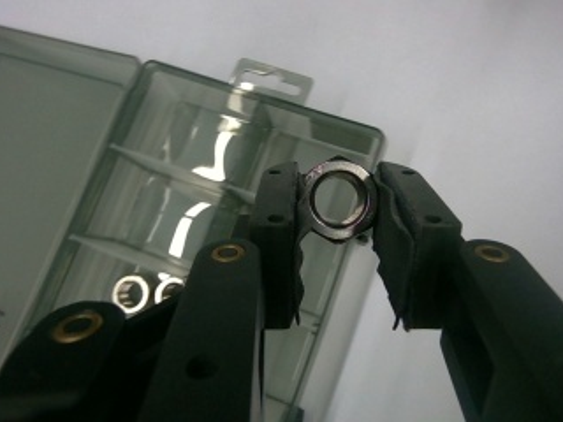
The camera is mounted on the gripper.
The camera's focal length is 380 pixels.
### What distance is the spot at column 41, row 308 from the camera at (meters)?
Around 0.191 meters.

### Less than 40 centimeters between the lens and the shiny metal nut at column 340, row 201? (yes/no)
Yes.

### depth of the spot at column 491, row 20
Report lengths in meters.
Roughly 0.223 meters.

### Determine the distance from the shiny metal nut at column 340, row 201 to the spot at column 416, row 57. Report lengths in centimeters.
Around 10.1 centimeters, point to point.

